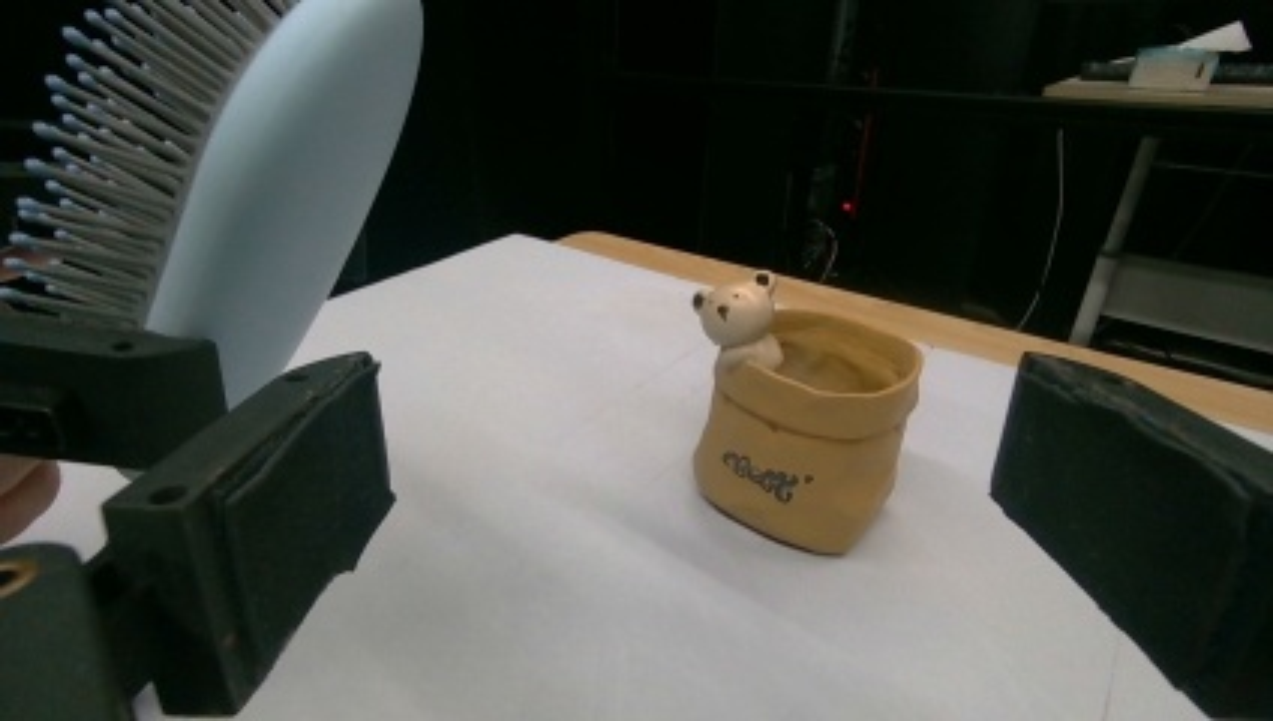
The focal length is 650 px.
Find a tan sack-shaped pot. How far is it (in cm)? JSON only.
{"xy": [797, 452], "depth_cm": 24.1}
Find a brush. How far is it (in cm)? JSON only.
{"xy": [250, 214], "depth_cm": 10.5}
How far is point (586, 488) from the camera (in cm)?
30.1
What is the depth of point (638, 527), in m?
0.28
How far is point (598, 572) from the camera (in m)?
0.26
